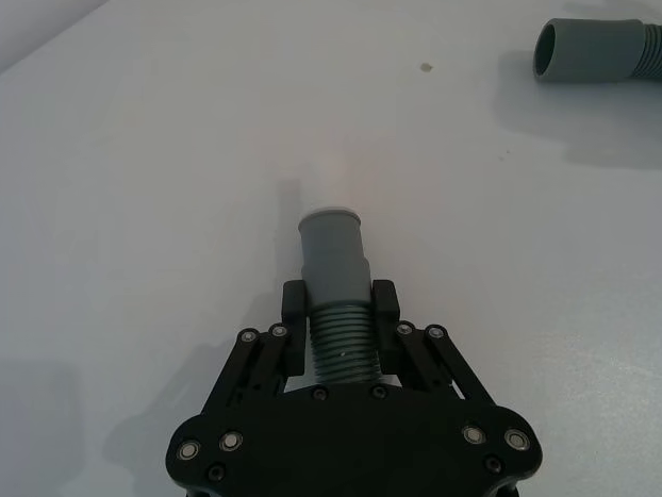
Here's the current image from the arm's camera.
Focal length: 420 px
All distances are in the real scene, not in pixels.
The segment joining point (145, 179) and point (618, 263) has a length of 21.8 cm.
Point (618, 263) and point (277, 69) differ in depth, and the closer of them is point (618, 263).
Relative to the camera, point (464, 379) sits at a depth of 12.9 cm.
Point (364, 394) sits 11.9 cm from the camera.
